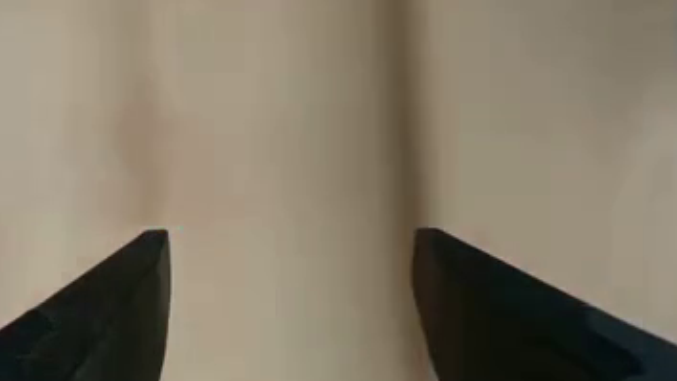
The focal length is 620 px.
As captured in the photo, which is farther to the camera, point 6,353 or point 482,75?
point 482,75

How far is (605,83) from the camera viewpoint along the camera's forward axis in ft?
0.867

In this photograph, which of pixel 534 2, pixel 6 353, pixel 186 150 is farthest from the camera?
pixel 186 150

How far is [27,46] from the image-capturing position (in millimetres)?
269

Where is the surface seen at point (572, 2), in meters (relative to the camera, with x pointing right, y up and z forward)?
(0.092, 0.075, 0.258)

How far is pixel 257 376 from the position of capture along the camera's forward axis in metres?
0.305

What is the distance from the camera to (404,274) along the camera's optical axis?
1.016ft

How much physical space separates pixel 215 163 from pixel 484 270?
0.213m

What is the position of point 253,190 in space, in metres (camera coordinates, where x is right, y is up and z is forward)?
(-0.041, 0.000, 0.293)

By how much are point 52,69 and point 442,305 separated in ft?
0.789

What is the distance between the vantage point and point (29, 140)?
27.4 centimetres

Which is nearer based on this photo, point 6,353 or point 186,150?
point 6,353

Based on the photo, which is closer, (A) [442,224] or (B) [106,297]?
(B) [106,297]

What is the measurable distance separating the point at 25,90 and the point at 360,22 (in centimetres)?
16.1

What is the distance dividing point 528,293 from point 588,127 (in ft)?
0.652

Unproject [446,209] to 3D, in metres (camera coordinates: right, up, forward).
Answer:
(0.042, -0.007, 0.261)

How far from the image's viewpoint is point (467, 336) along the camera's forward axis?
3.61 inches

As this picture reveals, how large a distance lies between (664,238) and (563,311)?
0.220 meters

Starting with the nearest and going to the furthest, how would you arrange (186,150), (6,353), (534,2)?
(6,353)
(534,2)
(186,150)

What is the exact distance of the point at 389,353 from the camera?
31.3 centimetres

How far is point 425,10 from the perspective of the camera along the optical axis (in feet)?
0.824

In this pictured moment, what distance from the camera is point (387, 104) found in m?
0.298

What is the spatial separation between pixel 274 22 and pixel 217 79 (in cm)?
3.8
